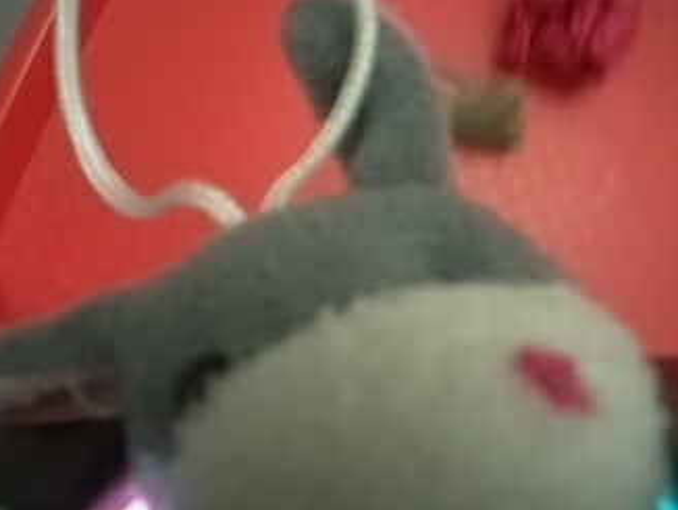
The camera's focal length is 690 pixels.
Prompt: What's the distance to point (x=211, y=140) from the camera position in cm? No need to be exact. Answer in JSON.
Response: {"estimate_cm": 24}

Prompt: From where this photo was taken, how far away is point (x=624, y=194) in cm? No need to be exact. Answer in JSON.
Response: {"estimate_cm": 23}

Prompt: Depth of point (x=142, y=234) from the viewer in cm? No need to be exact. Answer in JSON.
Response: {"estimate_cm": 24}

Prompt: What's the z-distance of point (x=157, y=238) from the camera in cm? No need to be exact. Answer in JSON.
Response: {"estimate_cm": 24}

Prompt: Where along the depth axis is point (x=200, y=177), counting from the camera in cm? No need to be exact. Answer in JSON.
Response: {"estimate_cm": 24}

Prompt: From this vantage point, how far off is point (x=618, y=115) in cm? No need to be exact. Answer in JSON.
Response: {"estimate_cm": 23}

